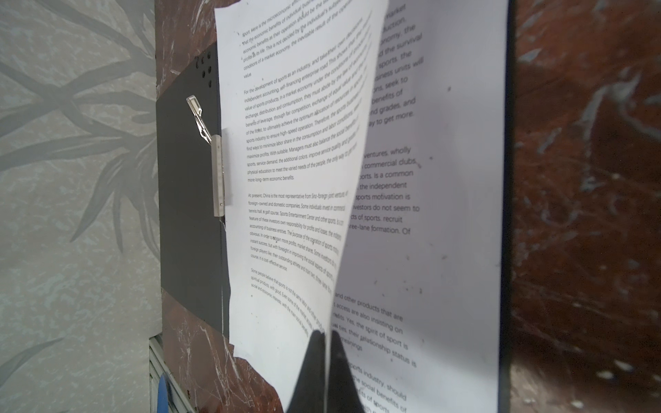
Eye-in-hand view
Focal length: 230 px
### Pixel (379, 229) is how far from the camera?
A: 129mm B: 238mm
A

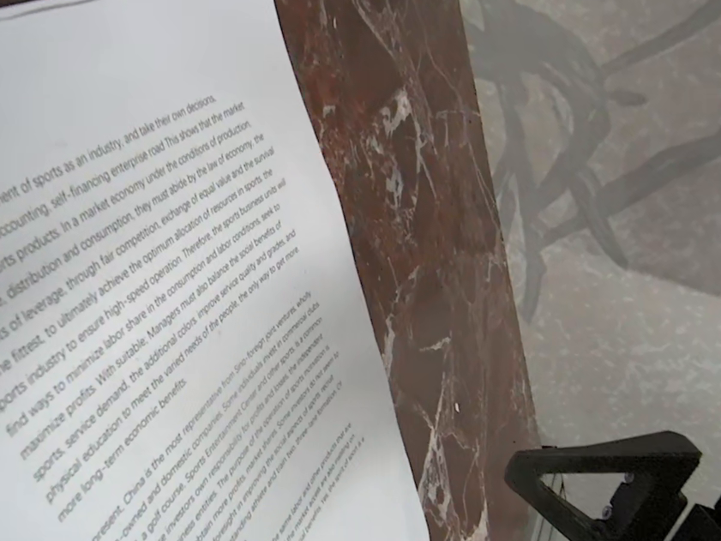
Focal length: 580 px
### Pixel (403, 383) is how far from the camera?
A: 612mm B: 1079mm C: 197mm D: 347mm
D

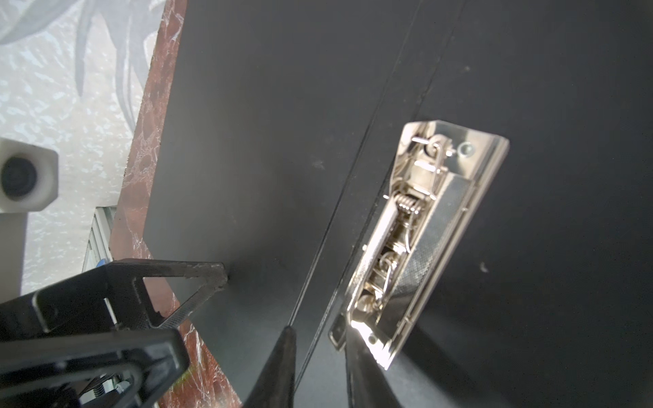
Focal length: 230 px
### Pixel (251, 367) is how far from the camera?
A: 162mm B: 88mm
A

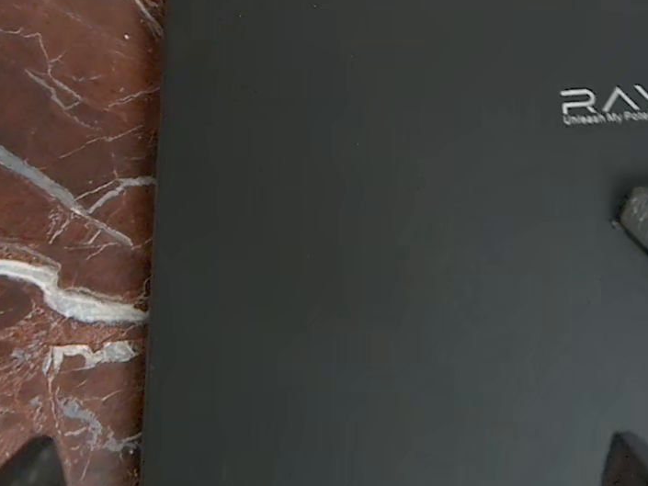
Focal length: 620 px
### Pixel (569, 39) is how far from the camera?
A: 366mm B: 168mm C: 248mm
C

